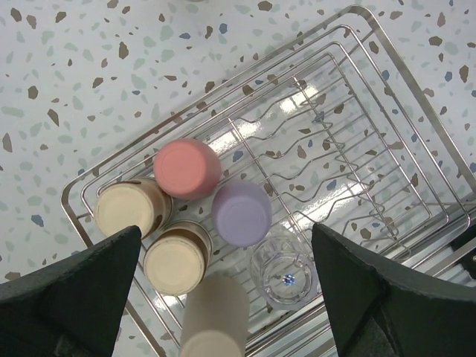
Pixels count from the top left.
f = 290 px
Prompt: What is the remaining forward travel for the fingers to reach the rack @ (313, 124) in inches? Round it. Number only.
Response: 11

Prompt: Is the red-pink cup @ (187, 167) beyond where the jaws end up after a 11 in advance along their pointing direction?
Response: Nope

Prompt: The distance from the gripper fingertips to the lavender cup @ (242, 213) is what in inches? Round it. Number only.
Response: 5

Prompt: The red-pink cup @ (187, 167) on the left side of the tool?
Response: Yep

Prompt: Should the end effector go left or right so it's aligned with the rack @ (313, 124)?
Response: right

